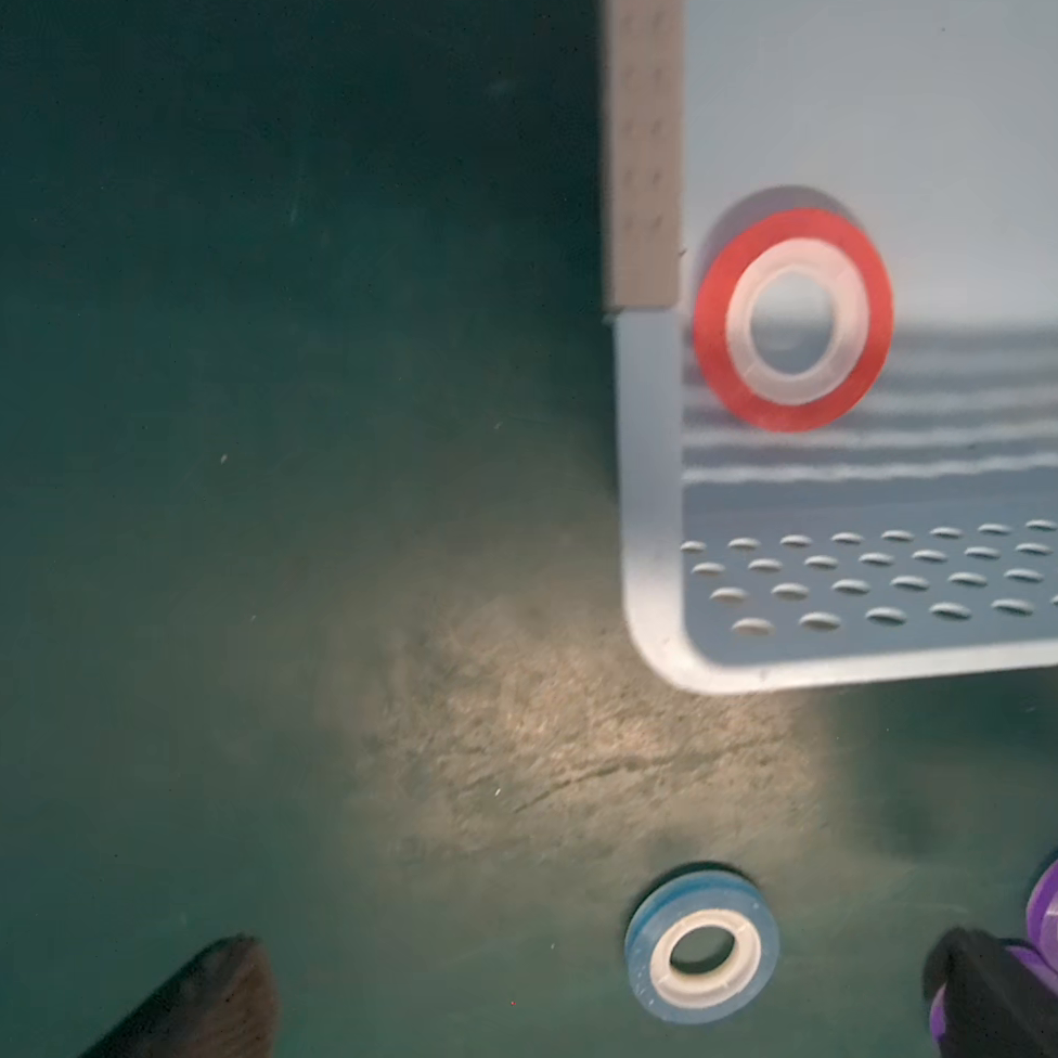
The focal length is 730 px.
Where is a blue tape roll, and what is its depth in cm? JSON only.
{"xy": [702, 900], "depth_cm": 24.8}
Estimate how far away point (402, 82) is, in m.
0.17
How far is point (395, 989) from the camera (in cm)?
24.6
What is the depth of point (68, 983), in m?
0.23
